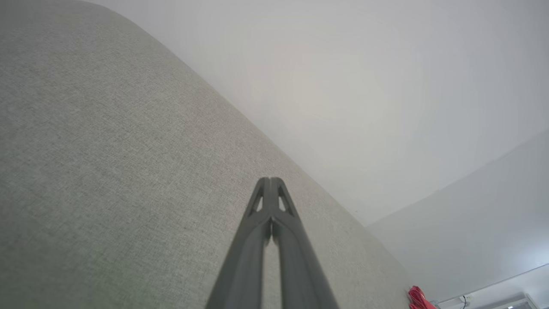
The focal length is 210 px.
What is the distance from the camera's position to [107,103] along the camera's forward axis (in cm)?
22.1

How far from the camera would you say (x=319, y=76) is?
0.56m

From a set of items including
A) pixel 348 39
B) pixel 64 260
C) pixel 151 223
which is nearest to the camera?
pixel 64 260

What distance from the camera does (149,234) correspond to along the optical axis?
16.8 cm

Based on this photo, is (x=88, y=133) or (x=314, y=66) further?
(x=314, y=66)

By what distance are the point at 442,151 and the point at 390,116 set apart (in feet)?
0.74

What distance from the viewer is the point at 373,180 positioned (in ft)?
2.41

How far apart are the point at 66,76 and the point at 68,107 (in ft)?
0.16

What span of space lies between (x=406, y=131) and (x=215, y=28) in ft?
1.98

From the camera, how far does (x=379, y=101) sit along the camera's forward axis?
0.58 meters

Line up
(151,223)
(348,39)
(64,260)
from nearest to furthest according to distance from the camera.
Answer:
1. (64,260)
2. (151,223)
3. (348,39)

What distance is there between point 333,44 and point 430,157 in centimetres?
47.8

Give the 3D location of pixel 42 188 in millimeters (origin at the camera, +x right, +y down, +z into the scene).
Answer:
(-161, 28, 139)

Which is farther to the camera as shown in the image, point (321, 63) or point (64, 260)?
point (321, 63)

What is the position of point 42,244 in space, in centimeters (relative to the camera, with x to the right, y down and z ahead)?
(-14.5, 6.0, 12.3)

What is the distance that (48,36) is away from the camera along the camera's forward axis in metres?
0.22

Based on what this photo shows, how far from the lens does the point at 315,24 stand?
49.1cm

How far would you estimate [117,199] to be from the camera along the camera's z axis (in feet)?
0.55

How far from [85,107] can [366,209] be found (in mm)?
867

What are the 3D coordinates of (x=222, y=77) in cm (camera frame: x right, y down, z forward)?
(-13.8, -19.4, 57.3)

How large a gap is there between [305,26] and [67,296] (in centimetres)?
57.1

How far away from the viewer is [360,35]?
0.49m

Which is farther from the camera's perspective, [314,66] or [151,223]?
[314,66]
